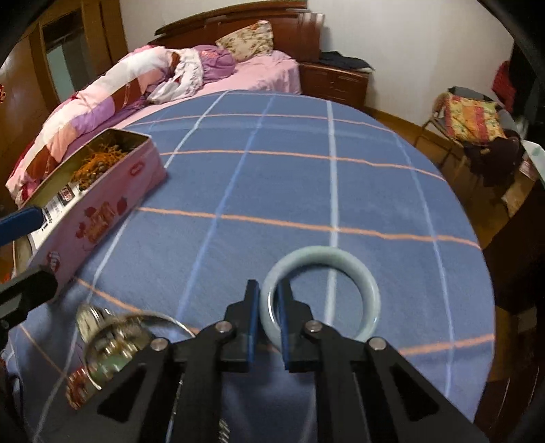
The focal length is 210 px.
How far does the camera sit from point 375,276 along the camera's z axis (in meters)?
0.126

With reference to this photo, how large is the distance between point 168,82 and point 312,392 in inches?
45.52

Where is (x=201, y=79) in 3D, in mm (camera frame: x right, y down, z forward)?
(-364, -762, 884)

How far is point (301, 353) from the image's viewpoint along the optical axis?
66 mm

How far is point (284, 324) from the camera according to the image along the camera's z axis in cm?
8.2

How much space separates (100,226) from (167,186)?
8.0 cm

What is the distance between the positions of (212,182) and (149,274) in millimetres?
101

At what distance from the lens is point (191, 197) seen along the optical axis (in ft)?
0.590

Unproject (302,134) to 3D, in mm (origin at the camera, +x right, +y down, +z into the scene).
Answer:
(36, -104, 233)

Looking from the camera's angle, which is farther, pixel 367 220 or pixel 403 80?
pixel 403 80

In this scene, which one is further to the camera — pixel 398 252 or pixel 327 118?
pixel 327 118

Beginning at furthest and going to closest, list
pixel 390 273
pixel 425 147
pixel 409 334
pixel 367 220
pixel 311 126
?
pixel 425 147 → pixel 311 126 → pixel 367 220 → pixel 390 273 → pixel 409 334

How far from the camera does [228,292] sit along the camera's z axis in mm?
126

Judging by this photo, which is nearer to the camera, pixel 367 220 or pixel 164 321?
pixel 164 321

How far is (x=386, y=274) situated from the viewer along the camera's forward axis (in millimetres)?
126

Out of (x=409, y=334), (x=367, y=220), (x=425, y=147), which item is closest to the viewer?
(x=409, y=334)

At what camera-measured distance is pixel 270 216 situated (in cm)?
16.3

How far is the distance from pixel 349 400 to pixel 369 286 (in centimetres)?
8.5

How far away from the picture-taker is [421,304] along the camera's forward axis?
107mm

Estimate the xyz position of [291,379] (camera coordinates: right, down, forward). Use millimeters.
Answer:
(12, 86, 91)

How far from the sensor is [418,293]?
11.3 cm

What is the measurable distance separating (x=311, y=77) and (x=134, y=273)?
66.31 inches

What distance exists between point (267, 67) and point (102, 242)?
4.737 feet
